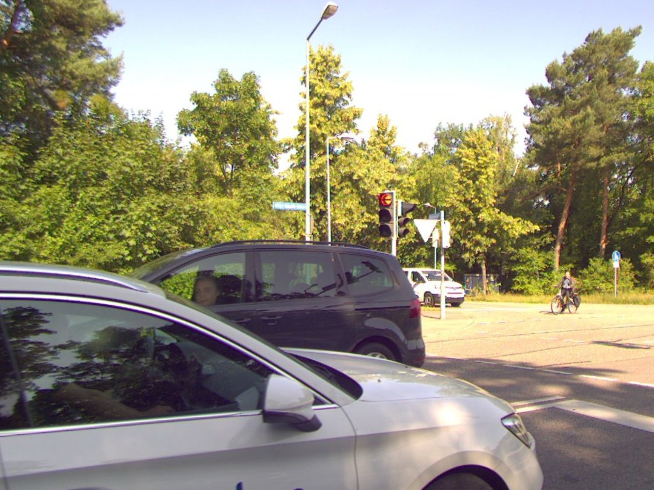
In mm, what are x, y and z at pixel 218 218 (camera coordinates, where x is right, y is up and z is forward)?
(-3830, 914, 21242)

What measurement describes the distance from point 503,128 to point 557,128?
15.3 meters

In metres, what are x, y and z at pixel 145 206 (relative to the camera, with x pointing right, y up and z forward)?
(-4.91, 1.00, 16.36)

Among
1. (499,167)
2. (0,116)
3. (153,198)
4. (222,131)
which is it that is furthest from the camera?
(499,167)

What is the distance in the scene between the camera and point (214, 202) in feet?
70.5

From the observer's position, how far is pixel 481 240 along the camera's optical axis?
38544mm

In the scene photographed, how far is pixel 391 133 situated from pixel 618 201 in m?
18.0

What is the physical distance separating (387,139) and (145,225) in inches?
1293

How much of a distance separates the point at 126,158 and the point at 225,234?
5067mm

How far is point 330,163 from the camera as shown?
1223 inches

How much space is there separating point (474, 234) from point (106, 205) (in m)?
26.4

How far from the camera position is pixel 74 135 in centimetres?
1760

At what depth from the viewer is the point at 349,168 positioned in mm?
30781

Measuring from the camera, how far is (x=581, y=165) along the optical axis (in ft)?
148

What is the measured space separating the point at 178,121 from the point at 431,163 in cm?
2738

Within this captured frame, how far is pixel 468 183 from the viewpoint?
3858 cm

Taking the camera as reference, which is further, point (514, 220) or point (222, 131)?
point (514, 220)

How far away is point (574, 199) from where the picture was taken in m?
47.6

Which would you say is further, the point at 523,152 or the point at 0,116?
the point at 523,152

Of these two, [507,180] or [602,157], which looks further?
[507,180]

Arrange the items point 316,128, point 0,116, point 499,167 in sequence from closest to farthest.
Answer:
1. point 0,116
2. point 316,128
3. point 499,167

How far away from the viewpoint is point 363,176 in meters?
30.0

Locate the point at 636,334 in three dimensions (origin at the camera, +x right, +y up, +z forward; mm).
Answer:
(6847, -1897, 12976)
